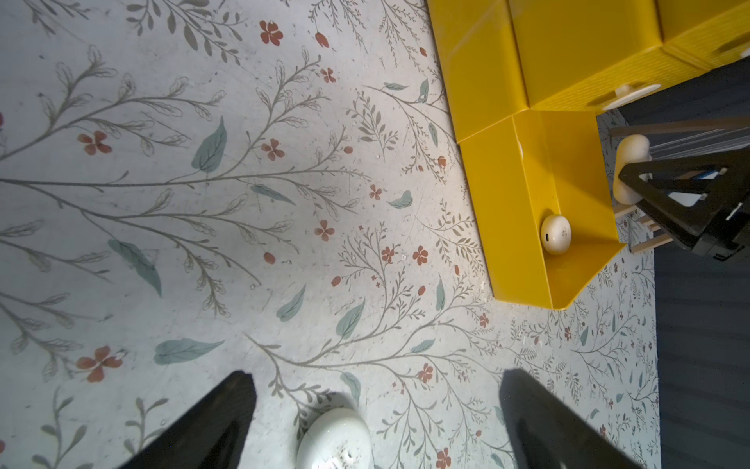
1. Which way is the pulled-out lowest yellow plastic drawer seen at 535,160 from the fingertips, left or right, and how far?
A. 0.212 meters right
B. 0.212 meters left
A.
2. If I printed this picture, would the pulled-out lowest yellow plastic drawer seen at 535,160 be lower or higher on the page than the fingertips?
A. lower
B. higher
B.
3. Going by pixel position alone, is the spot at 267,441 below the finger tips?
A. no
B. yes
B.
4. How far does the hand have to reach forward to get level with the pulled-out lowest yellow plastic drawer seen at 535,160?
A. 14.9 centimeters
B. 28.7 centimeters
B.
